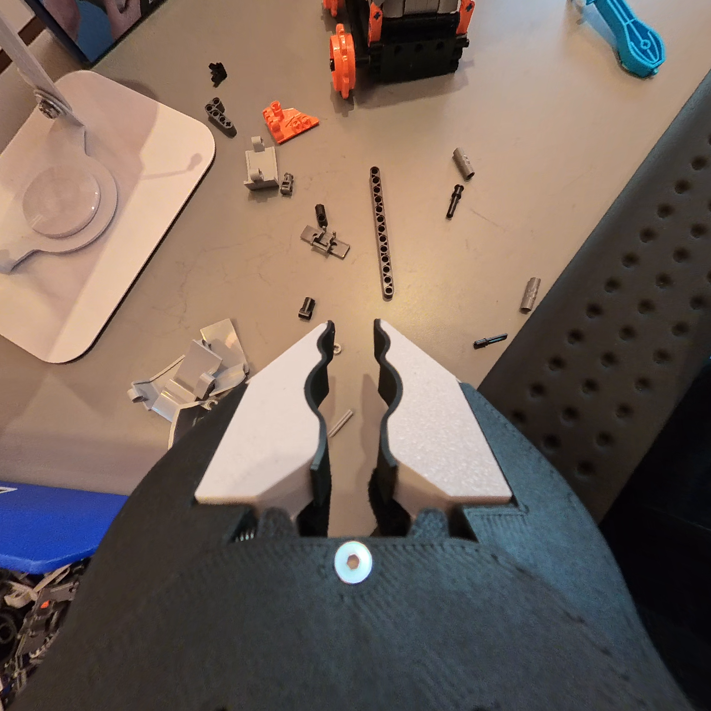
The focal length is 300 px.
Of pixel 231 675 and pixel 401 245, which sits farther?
pixel 401 245

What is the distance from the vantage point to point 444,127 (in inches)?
9.09

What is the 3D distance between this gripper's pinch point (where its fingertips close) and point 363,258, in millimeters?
88

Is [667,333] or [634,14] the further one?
[634,14]

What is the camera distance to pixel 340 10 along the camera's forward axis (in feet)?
0.820

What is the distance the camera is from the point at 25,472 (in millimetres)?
212

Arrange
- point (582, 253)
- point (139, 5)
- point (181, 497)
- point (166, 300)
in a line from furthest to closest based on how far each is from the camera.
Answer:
1. point (139, 5)
2. point (166, 300)
3. point (582, 253)
4. point (181, 497)

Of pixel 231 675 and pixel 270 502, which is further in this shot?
pixel 270 502

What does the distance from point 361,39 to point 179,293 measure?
234 millimetres

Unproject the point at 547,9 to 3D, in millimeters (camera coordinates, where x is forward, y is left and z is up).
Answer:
(242, -155, 280)

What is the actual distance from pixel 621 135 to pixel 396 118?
16.7 cm

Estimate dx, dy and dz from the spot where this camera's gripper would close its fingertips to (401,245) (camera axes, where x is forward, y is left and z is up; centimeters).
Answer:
(6.7, -3.4, 6.5)

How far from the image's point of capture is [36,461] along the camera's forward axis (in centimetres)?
21.3

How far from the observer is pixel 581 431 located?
17.7 centimetres

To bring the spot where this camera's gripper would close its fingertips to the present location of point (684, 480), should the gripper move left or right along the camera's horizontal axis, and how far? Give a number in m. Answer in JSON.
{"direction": "right", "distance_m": 0.189}

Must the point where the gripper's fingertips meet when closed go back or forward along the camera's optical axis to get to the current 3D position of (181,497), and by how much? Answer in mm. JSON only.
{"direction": "back", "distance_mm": 89}

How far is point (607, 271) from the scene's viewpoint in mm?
191

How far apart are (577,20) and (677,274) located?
226mm

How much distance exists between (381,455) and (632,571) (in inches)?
8.26

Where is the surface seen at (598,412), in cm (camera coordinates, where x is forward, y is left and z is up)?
(17.8, -14.5, -3.4)

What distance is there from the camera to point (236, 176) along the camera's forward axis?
235mm

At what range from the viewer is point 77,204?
0.748 feet

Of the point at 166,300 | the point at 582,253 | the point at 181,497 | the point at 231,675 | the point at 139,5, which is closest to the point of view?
the point at 231,675

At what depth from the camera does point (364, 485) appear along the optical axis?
0.645 feet

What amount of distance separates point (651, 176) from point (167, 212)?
34.8 centimetres

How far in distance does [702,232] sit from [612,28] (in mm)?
180

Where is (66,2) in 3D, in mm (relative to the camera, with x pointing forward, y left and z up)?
(222, 215, 262)
